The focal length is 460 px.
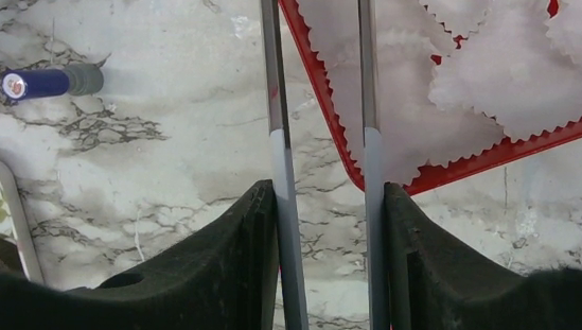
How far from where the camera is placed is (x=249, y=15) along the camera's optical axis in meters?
0.253

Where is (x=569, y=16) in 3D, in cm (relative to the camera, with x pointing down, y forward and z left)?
(-6.7, 19.0, -12.7)

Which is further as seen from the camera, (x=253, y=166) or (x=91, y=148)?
(x=91, y=148)

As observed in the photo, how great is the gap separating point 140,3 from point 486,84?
19.5 cm

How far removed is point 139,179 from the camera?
0.295 meters

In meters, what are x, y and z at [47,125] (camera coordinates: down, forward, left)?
(-0.025, 0.302, 0.149)

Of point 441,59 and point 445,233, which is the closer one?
point 445,233

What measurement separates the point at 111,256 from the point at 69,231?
0.032 metres

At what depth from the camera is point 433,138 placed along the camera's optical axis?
0.785 feet

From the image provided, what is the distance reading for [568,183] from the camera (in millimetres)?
231

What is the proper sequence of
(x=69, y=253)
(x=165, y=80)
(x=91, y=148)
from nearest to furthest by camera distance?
(x=165, y=80), (x=91, y=148), (x=69, y=253)

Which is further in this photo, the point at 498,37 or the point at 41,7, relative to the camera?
the point at 41,7

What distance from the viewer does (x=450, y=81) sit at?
212 mm

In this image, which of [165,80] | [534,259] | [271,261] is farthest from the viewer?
[165,80]

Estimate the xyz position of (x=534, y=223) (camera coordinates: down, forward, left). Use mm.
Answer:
(32, 241, -134)

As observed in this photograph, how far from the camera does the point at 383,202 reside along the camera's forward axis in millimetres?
125

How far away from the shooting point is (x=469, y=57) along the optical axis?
20.9 cm

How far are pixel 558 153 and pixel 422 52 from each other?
0.301 ft

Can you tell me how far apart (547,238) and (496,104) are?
88mm

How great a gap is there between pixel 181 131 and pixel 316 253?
107 millimetres

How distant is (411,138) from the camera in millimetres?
242

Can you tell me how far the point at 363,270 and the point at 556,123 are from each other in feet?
0.442

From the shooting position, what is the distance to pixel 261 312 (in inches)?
4.42
